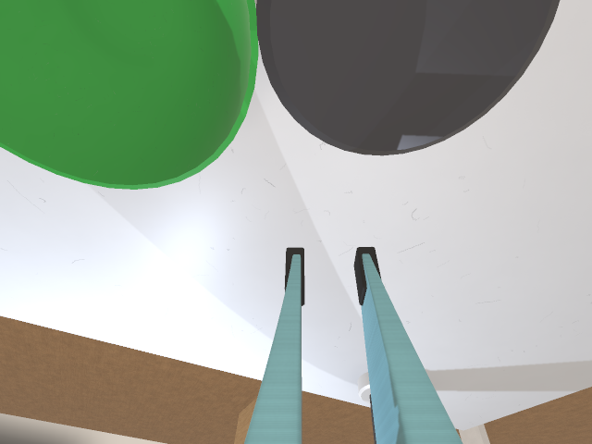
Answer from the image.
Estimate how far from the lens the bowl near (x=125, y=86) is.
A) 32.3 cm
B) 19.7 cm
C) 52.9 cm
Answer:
B) 19.7 cm
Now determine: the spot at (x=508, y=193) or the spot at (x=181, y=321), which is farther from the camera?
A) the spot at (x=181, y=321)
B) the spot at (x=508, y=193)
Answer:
A) the spot at (x=181, y=321)
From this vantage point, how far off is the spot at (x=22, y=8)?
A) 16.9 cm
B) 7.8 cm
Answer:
A) 16.9 cm
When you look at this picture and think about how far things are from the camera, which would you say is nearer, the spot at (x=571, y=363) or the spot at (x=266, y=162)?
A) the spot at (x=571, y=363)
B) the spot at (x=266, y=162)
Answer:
B) the spot at (x=266, y=162)
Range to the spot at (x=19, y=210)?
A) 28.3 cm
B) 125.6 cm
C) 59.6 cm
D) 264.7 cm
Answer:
A) 28.3 cm
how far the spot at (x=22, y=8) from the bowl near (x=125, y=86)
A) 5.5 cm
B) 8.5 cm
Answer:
A) 5.5 cm
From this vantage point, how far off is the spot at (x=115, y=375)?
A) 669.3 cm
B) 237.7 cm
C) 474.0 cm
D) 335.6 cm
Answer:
B) 237.7 cm
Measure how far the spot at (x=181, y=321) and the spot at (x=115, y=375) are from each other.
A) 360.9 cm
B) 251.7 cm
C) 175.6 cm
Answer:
B) 251.7 cm
